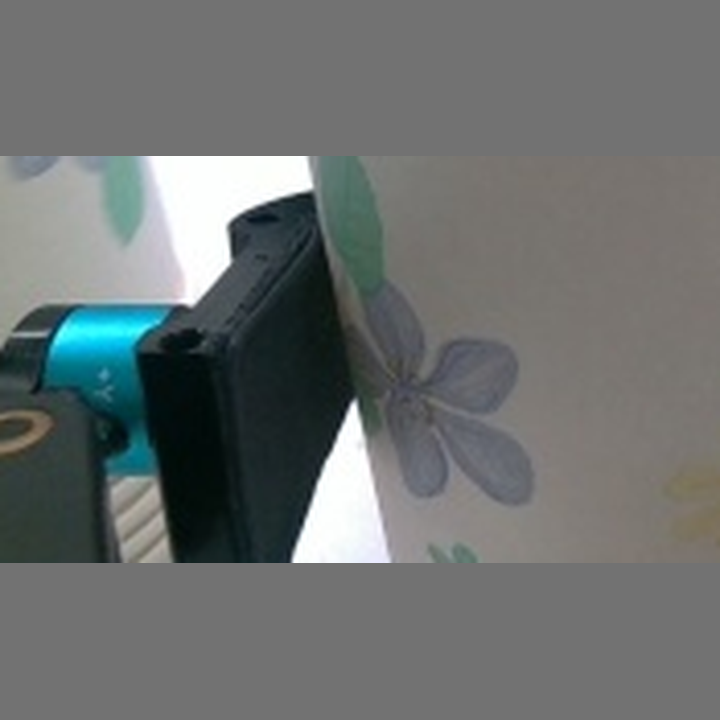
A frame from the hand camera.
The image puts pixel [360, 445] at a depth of 25.9 centimetres.
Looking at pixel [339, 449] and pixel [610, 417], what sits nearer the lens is pixel [610, 417].
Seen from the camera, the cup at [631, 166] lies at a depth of 5.6 centimetres.
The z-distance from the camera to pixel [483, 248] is 6.5 centimetres.
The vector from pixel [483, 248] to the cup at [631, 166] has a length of 1.3 centimetres.
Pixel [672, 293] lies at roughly 6.1 centimetres from the camera.
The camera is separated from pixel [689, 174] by 5.6 centimetres.
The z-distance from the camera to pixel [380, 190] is 7.0 centimetres.
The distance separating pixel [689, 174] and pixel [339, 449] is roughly 20.9 centimetres.
